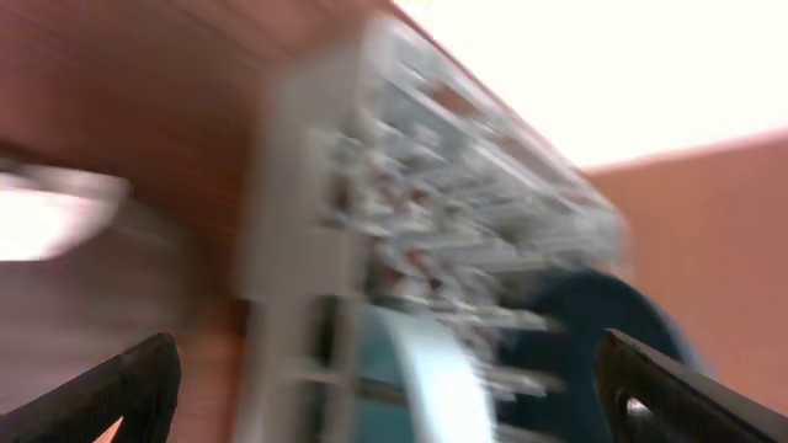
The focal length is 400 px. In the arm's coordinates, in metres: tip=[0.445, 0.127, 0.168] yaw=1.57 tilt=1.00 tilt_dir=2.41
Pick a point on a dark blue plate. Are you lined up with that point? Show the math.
Dark blue plate: at (578, 323)
Where the gripper would land if lowered straight down: (157, 339)
Error right in the picture ≈ 0.312 m
Error up in the picture ≈ 0.010 m
Picture right, in the arm's axes = (cos(yaw), sin(yaw)) = (cos(1.57), sin(1.57)) = (0.001, 1.000)
Picture up, in the arm's axes = (-sin(yaw), cos(yaw)) = (-1.000, 0.001)
Move = error right × picture right + error up × picture up = 0.312 × (0.001, 1.000) + 0.010 × (-1.000, 0.001) = (-0.010, 0.312) m
New position = tip + move = (0.445, 0.127) + (-0.010, 0.312) = (0.435, 0.439) m
Length of the move = √((-0.010)² + 0.312²) = 0.312 m
Lined up (within 0.02 m)? 0.312 ≥ 0.02, so no
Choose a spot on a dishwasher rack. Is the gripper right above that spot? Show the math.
Dishwasher rack: at (419, 209)
Where the gripper would land if lowered straight down: (157, 339)
Error right in the picture ≈ 0.196 m
Error up in the picture ≈ 0.109 m
Picture right, in the arm's axes = (cos(yaw), sin(yaw)) = (cos(1.57), sin(1.57)) = (0.001, 1.000)
Picture up, in the arm's axes = (-sin(yaw), cos(yaw)) = (-1.000, 0.001)
Move = error right × picture right + error up × picture up = 0.196 × (0.001, 1.000) + 0.109 × (-1.000, 0.001) = (-0.109, 0.196) m
New position = tip + move = (0.445, 0.127) + (-0.109, 0.196) = (0.336, 0.323) m
Length of the move = √((-0.109)² + 0.196²) = 0.224 m
Lined up (within 0.02 m)? 0.224 ≥ 0.02, so no
